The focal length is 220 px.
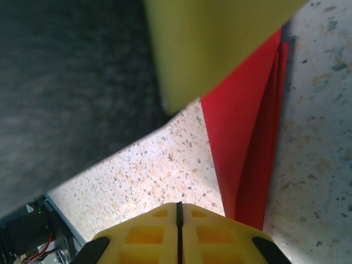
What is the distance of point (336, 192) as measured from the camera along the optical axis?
0.227 feet

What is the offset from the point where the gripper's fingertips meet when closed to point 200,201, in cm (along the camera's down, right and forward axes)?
(0.1, 1.1, 2.2)

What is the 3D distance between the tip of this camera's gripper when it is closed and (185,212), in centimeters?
1.6

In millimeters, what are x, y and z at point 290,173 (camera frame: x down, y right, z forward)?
(14, 42, 78)

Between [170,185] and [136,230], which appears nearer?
[136,230]

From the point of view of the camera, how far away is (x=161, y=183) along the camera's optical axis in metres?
0.135

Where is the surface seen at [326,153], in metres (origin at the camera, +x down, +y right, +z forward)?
(0.006, 0.048, 0.069)

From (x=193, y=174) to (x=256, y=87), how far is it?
55 mm

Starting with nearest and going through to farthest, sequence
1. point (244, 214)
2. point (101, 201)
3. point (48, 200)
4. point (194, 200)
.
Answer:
point (244, 214) → point (194, 200) → point (101, 201) → point (48, 200)

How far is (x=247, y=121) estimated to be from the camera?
84 millimetres

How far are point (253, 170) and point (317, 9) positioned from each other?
58 mm

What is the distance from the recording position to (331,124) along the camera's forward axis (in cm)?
6.6

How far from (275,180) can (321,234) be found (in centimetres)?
2.3

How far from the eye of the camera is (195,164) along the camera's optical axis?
11.1 cm

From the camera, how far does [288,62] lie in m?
0.070

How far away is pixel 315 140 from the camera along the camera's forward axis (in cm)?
7.0

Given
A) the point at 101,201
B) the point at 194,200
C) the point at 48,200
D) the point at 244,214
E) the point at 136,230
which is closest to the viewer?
the point at 136,230

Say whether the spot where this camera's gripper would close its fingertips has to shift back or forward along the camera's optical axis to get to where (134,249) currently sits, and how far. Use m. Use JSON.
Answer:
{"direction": "back", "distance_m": 0.036}

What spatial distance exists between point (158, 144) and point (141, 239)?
0.211 feet

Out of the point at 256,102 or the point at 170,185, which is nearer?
the point at 256,102

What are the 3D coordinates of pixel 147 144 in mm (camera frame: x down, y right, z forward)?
(6, -18, 136)

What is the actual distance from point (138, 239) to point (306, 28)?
0.085 metres

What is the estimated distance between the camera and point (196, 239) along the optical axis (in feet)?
0.201

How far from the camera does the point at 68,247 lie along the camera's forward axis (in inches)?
13.41

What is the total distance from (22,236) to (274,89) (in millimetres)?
447

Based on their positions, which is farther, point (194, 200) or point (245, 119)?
point (194, 200)

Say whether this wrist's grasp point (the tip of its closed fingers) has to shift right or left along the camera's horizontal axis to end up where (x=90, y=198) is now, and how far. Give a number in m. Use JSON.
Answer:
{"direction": "left", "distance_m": 0.097}
